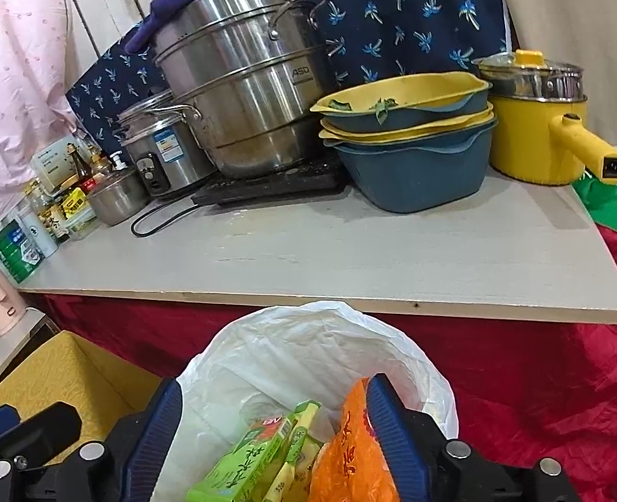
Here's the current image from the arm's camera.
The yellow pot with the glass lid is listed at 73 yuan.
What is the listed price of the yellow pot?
73 yuan
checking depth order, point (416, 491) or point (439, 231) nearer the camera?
Point (416, 491).
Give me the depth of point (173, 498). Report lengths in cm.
Around 21.6cm.
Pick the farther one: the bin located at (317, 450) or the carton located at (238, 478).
The bin.
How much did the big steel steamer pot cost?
I can't tell the steamer pot's price from the photo.
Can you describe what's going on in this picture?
A robot's gripper hangs over a white-lined bin holding colourful packets, in front of a pale counter with steel pots, nested blue and yellow basins, a yellow pan and assorted bottles.
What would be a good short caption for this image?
Gripper above a lined bin by a kitchen counter
